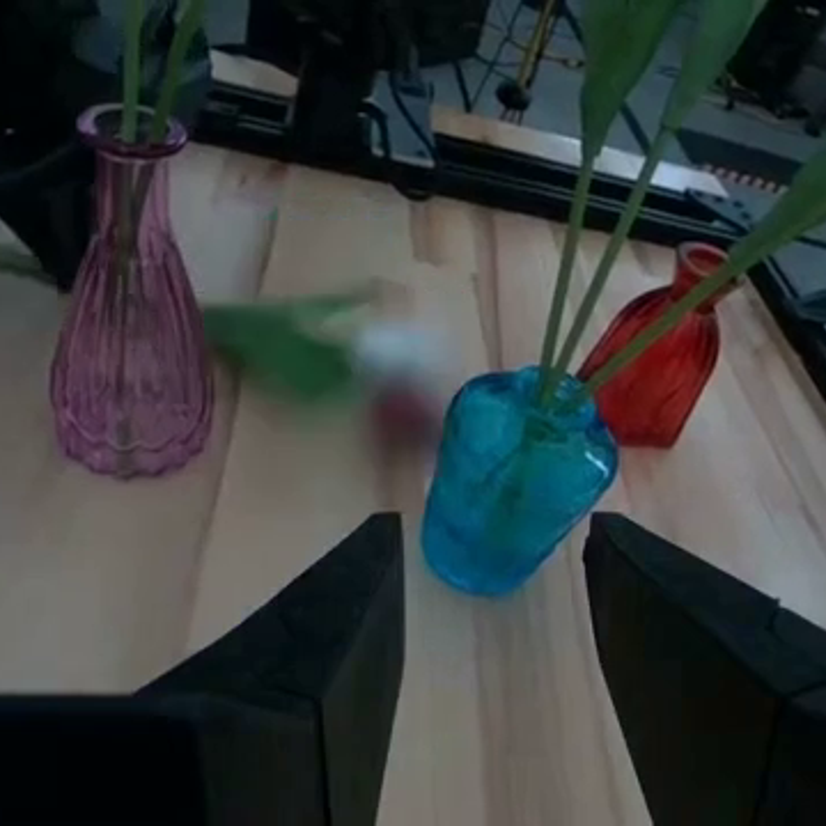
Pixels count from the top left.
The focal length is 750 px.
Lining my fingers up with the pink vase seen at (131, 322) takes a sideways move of 13 cm to the left.
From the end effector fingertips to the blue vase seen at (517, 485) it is 17 cm.
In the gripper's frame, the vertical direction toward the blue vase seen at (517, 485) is down.
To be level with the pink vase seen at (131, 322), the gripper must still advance 18 cm.
